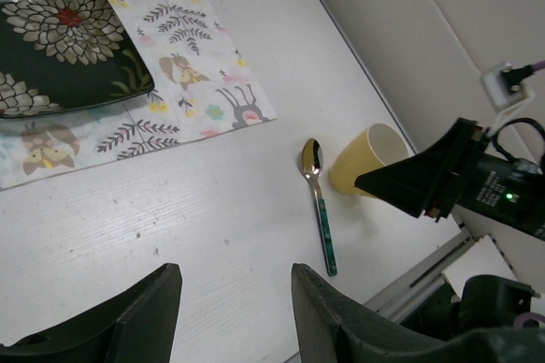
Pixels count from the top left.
**Question:** Tell me the distance between the camera and the placemat @ [207, 94]. Use cm. Roughly is fine.
**Answer:** 53

**Question:** Compute the lateral displacement of the placemat @ [207, 94] from the center of the fingertips. Use cm. Roughly is fine.
**Answer:** left by 5

